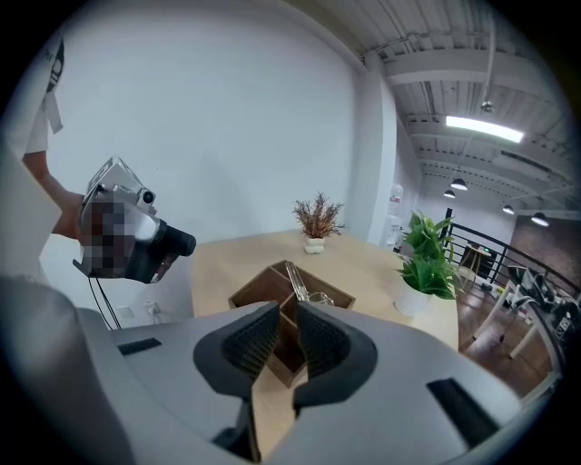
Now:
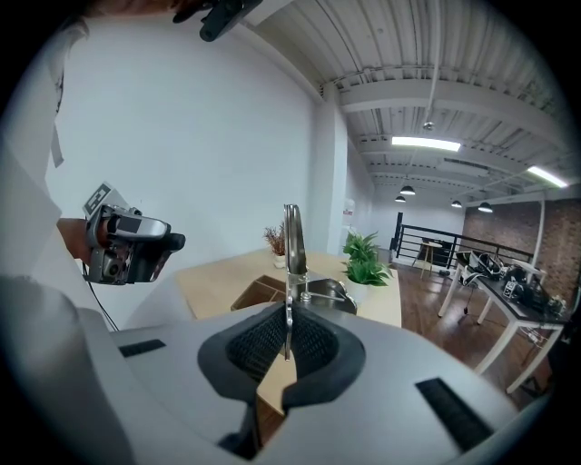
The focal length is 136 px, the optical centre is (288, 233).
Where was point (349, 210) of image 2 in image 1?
[396, 197]
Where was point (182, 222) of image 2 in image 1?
[204, 193]
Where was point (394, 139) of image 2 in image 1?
[448, 119]
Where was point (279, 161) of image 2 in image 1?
[317, 131]
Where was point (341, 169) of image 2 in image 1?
[390, 147]
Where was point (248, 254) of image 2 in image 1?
[276, 235]
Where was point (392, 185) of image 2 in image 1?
[442, 177]
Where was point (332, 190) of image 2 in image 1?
[379, 170]
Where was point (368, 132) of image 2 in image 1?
[417, 110]
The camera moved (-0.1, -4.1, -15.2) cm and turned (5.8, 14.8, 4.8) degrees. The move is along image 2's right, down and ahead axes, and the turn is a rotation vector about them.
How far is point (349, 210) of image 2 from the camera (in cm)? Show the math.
Same point in image 1: (396, 197)
Lens distortion: too large to triangulate
Estimated depth ~ 211.8 cm
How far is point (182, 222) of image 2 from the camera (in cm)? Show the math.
Same point in image 1: (204, 193)
Lens distortion: too large to triangulate
Estimated depth ~ 66.3 cm
